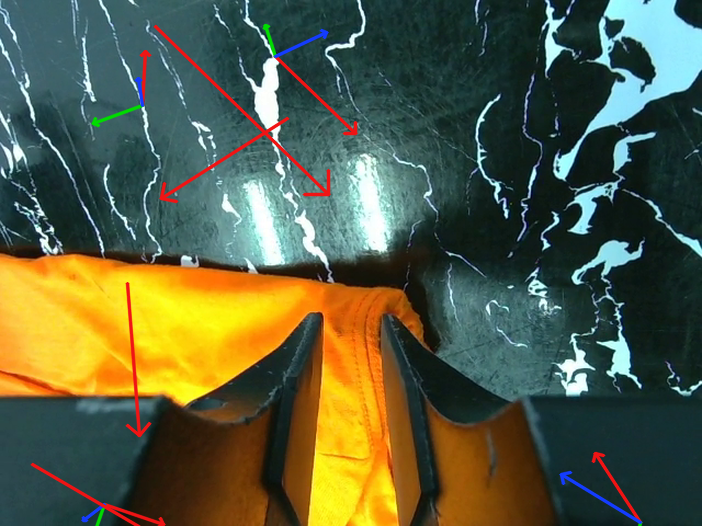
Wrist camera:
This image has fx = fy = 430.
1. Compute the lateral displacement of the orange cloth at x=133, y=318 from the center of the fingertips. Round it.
Estimate: 12 cm left.
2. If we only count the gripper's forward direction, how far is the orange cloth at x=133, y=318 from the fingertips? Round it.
The orange cloth at x=133, y=318 is 5 cm ahead.
